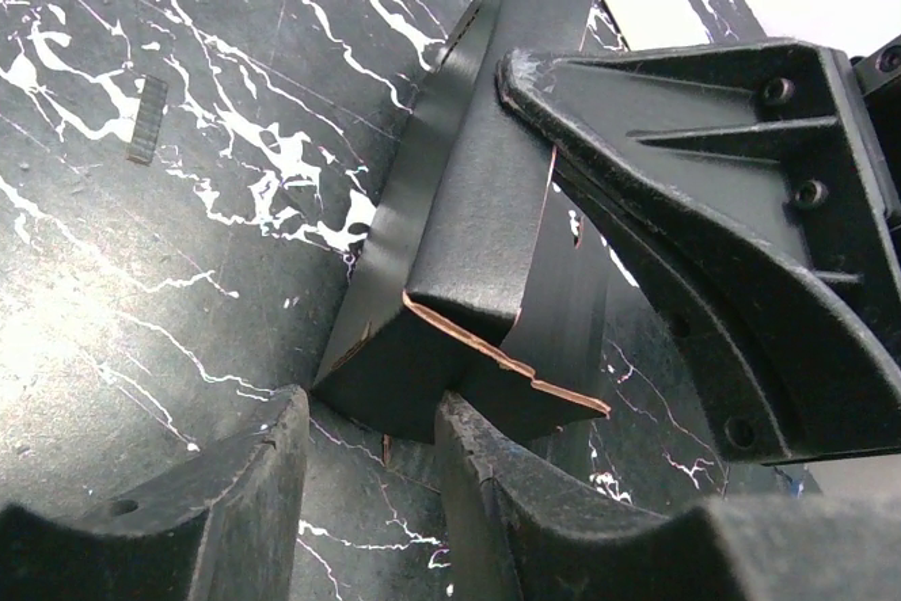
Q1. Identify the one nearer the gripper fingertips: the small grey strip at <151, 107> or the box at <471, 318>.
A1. box

